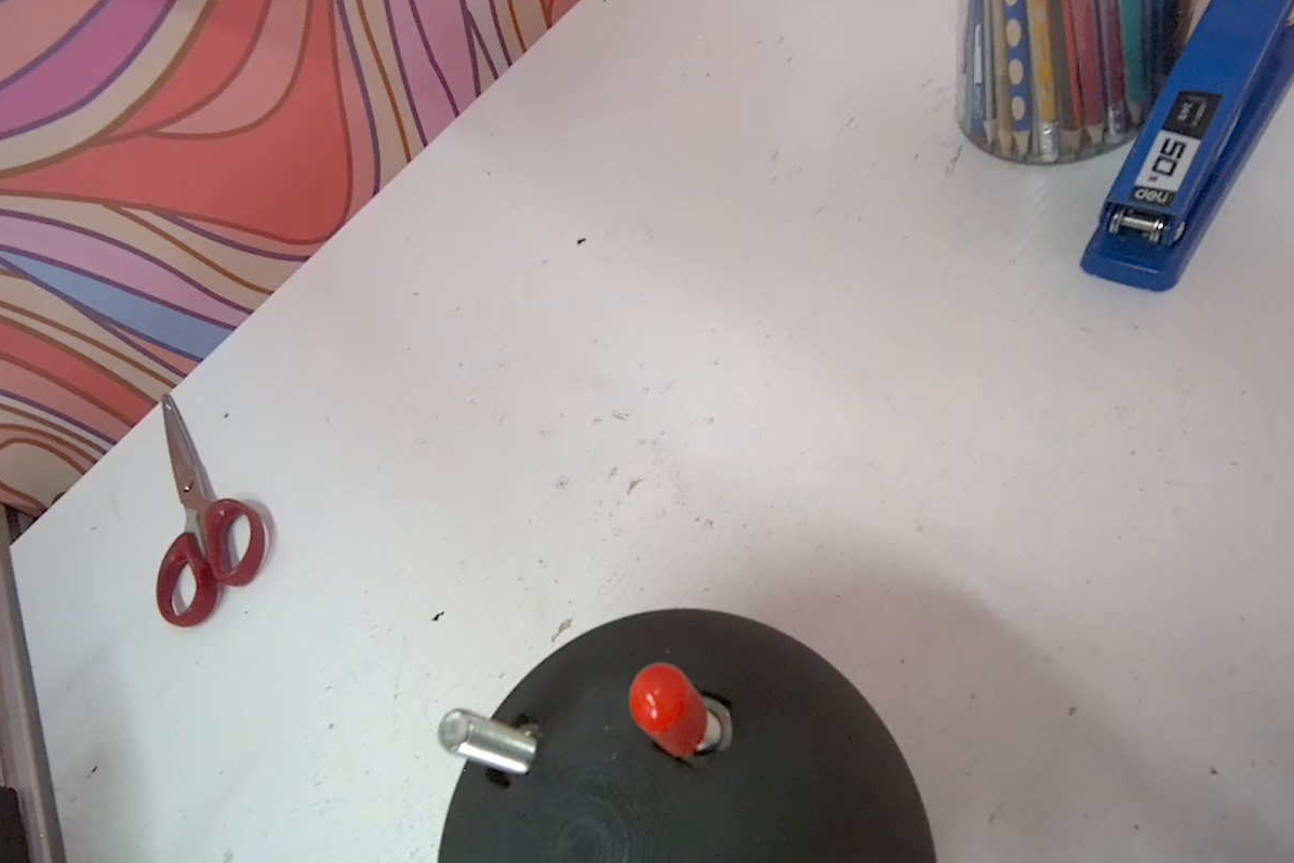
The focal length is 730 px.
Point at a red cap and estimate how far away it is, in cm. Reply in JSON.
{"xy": [666, 704], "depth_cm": 13.0}
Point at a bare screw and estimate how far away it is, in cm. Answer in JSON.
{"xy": [485, 740], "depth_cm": 14.8}
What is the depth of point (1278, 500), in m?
0.23
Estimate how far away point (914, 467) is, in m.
0.28
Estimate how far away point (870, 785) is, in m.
0.15
